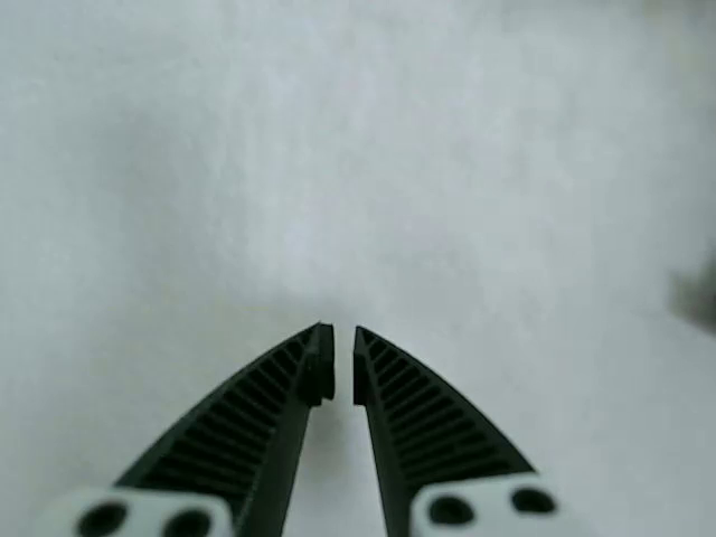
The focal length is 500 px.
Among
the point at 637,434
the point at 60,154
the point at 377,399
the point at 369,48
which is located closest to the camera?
the point at 377,399

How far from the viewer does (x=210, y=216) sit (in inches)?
6.39

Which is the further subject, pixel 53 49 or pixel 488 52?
pixel 53 49

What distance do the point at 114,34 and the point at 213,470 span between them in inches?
6.34

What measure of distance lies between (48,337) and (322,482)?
0.349ft

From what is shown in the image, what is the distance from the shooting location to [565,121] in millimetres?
139

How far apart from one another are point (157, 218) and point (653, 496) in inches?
6.42

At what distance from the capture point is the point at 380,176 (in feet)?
0.492

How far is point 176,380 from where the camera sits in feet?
0.524

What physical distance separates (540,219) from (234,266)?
92mm

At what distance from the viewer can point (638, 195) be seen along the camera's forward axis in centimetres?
13.3

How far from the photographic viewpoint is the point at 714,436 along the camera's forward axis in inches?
4.87

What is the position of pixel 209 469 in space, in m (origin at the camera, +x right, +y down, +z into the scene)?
(-0.024, 0.033, 0.082)

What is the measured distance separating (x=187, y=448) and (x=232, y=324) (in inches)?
2.80

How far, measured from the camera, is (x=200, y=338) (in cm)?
15.9

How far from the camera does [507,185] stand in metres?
0.141

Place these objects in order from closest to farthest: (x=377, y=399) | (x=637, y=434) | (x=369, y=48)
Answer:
(x=377, y=399), (x=637, y=434), (x=369, y=48)

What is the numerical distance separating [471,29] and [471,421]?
0.111m

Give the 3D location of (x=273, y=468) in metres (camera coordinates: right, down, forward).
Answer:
(-0.015, 0.035, 0.088)

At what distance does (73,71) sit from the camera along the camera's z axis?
0.180m

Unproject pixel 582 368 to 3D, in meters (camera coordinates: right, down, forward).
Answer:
(0.058, 0.026, 0.132)

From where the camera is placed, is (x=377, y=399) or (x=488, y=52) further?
(x=488, y=52)

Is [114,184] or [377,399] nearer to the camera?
[377,399]
